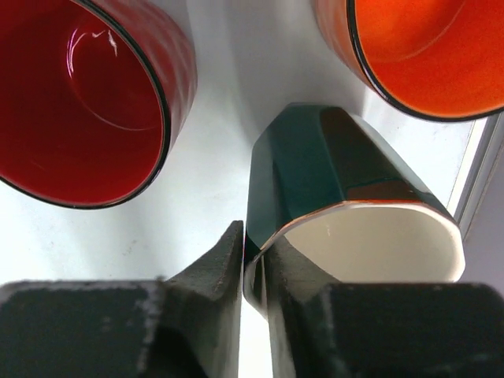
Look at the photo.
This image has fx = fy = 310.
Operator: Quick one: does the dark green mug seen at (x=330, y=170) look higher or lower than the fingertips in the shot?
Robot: higher
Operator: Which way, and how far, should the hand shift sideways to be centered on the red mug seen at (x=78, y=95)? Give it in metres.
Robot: left by 0.108
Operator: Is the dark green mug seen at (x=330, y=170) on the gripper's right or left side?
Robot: right
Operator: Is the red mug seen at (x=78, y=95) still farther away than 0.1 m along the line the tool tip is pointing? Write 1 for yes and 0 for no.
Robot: 0
